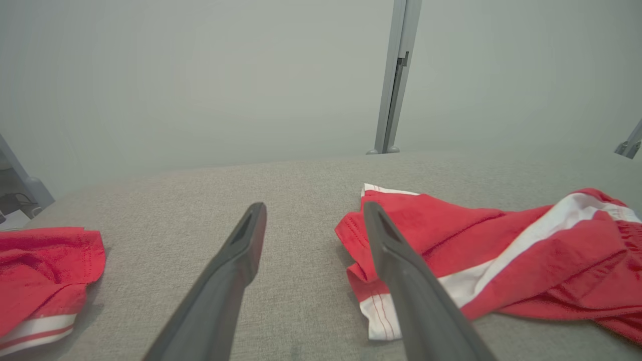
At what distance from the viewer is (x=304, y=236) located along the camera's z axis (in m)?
0.258

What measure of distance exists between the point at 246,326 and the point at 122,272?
0.450 feet

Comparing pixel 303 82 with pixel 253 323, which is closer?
pixel 253 323

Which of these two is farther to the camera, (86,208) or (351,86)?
(351,86)

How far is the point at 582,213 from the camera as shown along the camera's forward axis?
0.680ft

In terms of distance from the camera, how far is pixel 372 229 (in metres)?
0.093

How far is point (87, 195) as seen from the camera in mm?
353

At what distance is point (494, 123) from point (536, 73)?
0.552 ft

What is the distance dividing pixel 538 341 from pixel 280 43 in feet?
2.133

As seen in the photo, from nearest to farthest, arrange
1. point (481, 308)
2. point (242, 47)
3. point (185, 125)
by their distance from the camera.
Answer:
point (481, 308), point (242, 47), point (185, 125)

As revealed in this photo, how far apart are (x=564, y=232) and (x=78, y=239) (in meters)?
0.420

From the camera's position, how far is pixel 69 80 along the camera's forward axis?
20.68 inches

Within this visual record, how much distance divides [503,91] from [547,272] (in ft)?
2.465

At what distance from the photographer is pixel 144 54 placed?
527mm

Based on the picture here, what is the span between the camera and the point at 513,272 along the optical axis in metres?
0.178

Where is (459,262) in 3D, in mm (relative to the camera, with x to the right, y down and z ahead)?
(104, 53, 185)

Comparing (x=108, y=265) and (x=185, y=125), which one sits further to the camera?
(x=185, y=125)

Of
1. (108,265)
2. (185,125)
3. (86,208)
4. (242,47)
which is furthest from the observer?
(185,125)

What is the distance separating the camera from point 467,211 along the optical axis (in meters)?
0.202

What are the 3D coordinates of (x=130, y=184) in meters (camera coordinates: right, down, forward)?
(-0.293, -0.013, 0.372)

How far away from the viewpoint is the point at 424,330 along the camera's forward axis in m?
0.059

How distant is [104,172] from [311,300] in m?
0.760

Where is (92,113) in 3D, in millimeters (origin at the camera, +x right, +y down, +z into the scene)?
(-554, -192, 572)
